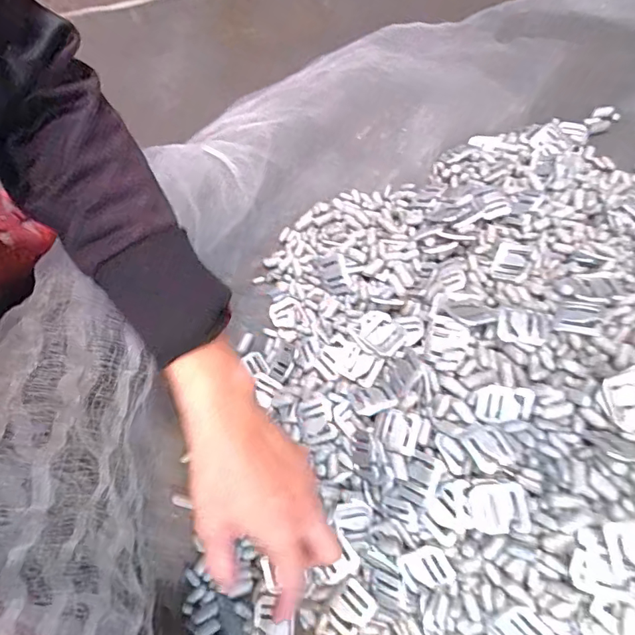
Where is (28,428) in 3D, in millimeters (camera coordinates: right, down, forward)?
(-168, 64, 286)

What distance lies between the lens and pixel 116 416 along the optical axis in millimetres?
320

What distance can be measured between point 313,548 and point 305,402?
124 mm

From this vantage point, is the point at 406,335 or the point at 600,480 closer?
the point at 600,480

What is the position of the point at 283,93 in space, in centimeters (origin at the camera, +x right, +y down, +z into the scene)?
(-3.3, -21.5, 47.3)

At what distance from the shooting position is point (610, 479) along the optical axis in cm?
30.1

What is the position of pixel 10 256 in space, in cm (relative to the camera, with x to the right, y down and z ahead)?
(-29.9, -5.9, 47.9)

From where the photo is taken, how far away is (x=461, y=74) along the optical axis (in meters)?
0.53

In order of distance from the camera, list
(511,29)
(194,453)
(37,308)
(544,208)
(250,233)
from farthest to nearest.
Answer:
(511,29) → (250,233) → (544,208) → (37,308) → (194,453)

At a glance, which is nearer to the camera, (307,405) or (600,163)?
(307,405)

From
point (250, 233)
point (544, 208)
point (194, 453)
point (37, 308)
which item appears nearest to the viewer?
point (194, 453)

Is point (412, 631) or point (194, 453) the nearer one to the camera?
point (194, 453)

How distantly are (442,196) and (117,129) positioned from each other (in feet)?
0.96

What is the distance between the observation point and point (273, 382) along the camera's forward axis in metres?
0.44

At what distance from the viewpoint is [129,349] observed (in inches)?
12.98

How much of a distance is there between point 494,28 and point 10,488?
0.64 meters

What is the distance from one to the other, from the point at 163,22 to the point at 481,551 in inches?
26.76

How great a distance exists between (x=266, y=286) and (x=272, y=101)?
176mm

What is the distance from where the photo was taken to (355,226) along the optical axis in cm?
47.6

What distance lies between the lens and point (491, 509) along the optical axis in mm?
324

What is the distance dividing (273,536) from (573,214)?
1.146ft

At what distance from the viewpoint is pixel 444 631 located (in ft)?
1.12

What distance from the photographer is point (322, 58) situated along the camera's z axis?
0.50 metres
